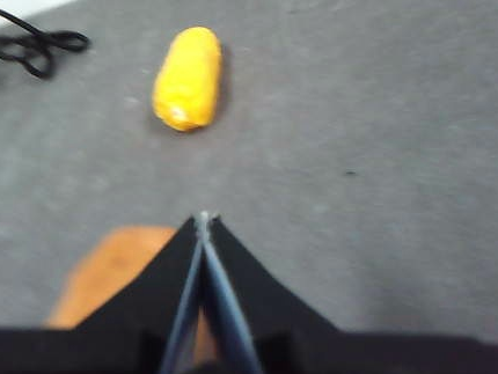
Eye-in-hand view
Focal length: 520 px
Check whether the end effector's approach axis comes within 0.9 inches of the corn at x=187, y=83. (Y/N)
N
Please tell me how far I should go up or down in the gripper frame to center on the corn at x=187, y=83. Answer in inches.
1.4 inches down
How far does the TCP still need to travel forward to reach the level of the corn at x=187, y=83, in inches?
Around 10.0 inches
